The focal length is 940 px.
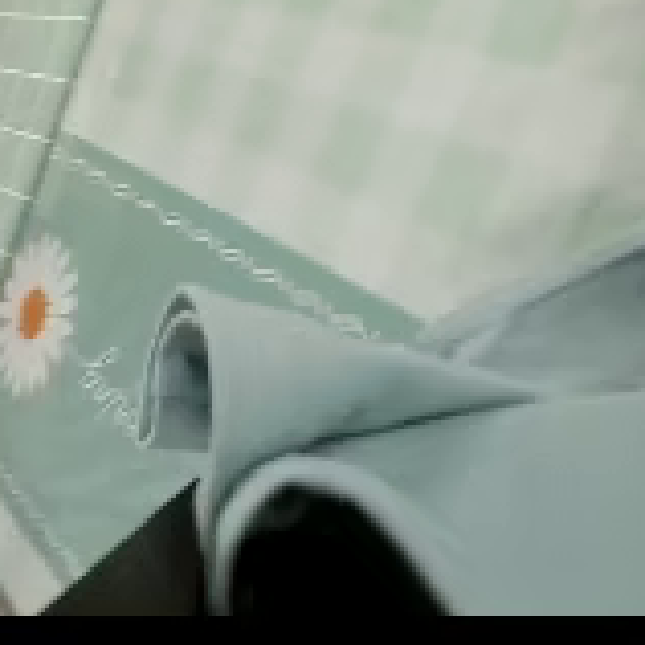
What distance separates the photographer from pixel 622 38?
1.239ft

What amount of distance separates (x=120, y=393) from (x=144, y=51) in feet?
0.760

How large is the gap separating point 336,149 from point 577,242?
0.482 ft

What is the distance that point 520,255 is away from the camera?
1.299 ft

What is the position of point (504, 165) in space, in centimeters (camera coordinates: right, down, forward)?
(7.6, -6.7, 40.8)

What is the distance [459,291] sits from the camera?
0.414m

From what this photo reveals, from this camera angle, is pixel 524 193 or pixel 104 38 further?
pixel 104 38

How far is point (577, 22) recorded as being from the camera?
1.288 feet

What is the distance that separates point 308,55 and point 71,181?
0.796ft

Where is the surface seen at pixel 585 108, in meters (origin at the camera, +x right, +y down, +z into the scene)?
(0.103, -0.085, 0.385)

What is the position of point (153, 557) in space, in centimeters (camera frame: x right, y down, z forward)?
(-2.7, 3.8, 14.7)

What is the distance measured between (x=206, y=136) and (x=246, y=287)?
0.108 m

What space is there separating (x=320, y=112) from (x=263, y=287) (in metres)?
0.097

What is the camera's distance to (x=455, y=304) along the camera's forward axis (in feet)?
1.362

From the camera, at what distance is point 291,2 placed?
0.524 metres

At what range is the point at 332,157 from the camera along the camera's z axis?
0.479 m

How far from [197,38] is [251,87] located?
0.235 ft

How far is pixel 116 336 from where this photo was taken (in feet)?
1.969

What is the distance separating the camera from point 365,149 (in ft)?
1.524

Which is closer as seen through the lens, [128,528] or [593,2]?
[593,2]

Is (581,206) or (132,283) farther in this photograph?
(132,283)
